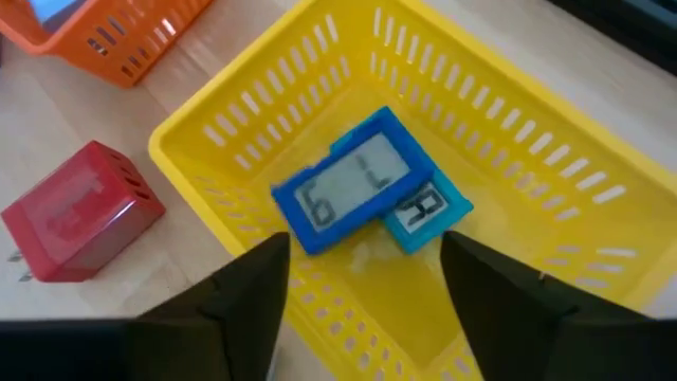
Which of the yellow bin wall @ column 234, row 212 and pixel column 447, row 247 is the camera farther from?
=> The yellow bin wall @ column 234, row 212
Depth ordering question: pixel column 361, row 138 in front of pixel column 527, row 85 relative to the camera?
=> No
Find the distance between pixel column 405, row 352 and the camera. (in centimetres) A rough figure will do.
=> Approx. 15 centimetres
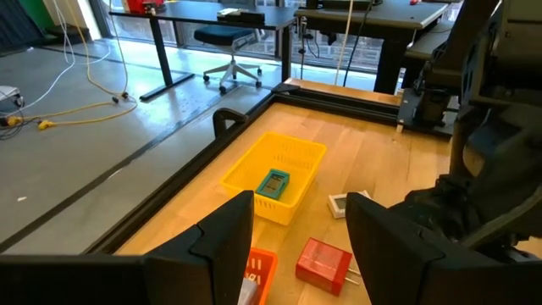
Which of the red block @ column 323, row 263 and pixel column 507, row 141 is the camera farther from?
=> The red block @ column 323, row 263
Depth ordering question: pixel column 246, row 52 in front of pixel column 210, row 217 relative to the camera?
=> No
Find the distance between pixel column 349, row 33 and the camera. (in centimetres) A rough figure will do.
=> Approx. 96 centimetres
